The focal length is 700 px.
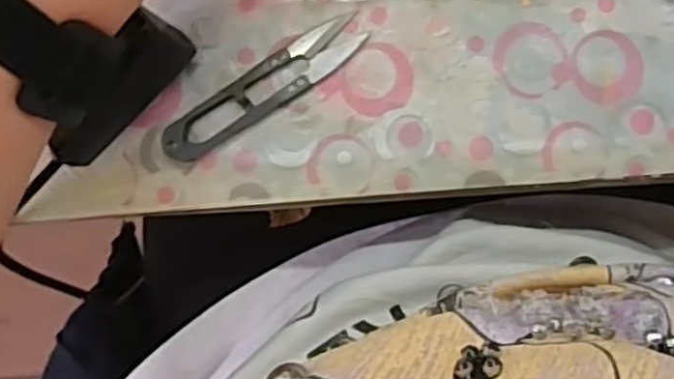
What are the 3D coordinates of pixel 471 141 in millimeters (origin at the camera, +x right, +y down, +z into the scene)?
(62, -22, 315)

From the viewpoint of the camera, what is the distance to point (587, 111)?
305 millimetres

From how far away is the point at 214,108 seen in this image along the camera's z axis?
0.33 meters

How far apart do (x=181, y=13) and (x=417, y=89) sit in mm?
116

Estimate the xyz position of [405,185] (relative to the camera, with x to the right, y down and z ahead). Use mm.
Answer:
(32, -3, 321)

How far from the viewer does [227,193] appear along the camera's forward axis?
333mm

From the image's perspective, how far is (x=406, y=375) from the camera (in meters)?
0.22

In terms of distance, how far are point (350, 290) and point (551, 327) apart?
114mm

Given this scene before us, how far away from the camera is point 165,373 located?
1.318 feet

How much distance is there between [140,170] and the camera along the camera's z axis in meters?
0.34

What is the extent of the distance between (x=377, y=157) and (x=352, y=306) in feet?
0.22

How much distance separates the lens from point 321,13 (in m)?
0.32

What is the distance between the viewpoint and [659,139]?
304 mm

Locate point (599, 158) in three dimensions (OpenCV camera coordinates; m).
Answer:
(0.120, -0.014, 0.306)

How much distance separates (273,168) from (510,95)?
0.375ft

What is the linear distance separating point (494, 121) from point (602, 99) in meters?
0.05

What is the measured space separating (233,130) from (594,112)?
16.6 centimetres

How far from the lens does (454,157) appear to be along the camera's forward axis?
31.6cm
